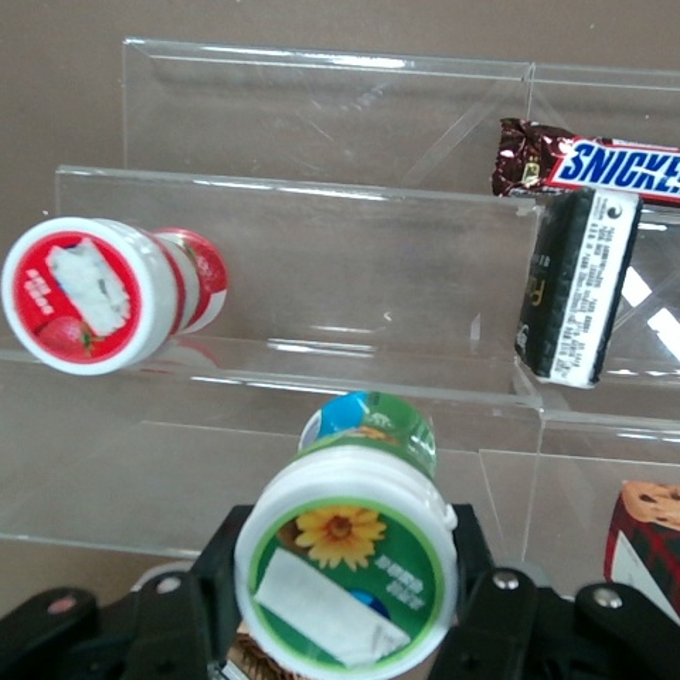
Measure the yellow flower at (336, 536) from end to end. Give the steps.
Real size ≈ 1.7 cm
Opposite edges: (301, 533), (377, 540)
Size in pixels = √((377 - 301)² + (540 - 533)²) = 76 px
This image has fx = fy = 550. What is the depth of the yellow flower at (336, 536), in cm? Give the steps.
Depth = focal length · real size / size in pixels = 550 · 1.7 / 76 = 12.3 cm
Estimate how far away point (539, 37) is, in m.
0.323
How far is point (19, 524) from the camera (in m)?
0.222
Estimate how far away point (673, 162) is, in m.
0.282
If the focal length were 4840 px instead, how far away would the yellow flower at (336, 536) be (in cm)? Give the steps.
Depth = focal length · real size / size in pixels = 4840 · 1.7 / 76 = 108.3 cm
